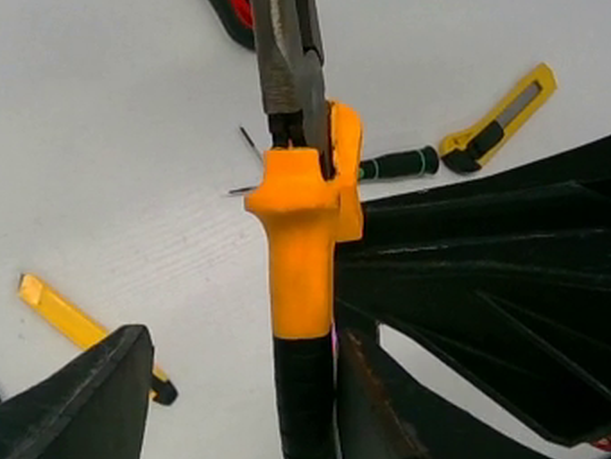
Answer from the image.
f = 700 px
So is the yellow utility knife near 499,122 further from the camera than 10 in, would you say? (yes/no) yes
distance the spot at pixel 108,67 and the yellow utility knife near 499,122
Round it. Measured in 3D, the distance from the spot at pixel 108,67 to the yellow utility knife near 499,122 is 10 in.
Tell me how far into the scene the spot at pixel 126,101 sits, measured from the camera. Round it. From the viewpoint of this photo, the spot at pixel 126,101 is 16 in away.
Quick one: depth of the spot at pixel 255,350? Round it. The distance between the camera and the spot at pixel 255,350 comes out to 16 in.
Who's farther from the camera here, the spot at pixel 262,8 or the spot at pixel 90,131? When the spot at pixel 262,8 and the spot at pixel 90,131 are compared by camera distance, the farther is the spot at pixel 90,131.
